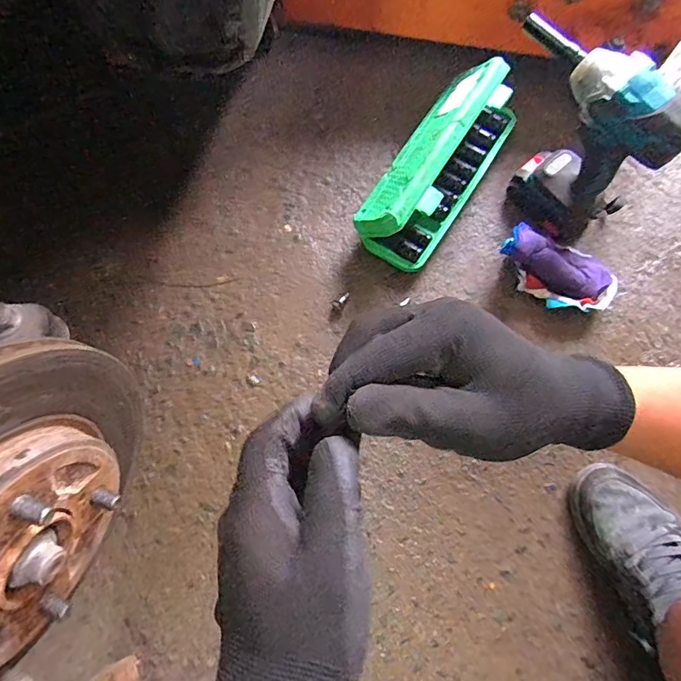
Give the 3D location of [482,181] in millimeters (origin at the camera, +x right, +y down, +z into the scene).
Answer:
(202, -226, 663)

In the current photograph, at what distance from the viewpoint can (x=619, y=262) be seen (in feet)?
2.075

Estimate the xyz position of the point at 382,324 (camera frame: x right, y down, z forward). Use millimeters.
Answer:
(22, -9, 249)

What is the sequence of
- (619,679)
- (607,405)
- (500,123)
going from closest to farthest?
(607,405), (619,679), (500,123)

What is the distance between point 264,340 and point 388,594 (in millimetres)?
346

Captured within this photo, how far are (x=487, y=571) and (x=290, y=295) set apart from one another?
425 millimetres

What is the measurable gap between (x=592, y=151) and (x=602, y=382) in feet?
1.220

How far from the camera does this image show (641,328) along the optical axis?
0.611 meters

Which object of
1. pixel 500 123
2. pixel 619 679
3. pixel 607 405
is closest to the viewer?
pixel 607 405

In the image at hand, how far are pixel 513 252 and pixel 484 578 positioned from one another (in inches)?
15.60

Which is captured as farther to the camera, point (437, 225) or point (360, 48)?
point (360, 48)

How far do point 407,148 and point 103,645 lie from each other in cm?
72.2

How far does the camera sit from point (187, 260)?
2.218ft

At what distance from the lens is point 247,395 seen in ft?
2.074

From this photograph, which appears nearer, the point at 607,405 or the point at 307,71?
the point at 607,405

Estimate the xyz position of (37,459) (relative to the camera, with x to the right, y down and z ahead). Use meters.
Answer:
(-0.167, 0.066, 0.267)

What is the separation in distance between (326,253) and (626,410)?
1.575ft

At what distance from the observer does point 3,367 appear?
253 millimetres

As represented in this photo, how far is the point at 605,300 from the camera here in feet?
1.982

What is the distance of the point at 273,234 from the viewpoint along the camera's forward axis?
68.2cm

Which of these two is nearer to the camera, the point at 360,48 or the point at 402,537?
the point at 402,537

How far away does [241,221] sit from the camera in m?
0.688

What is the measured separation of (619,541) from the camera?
1.679 ft
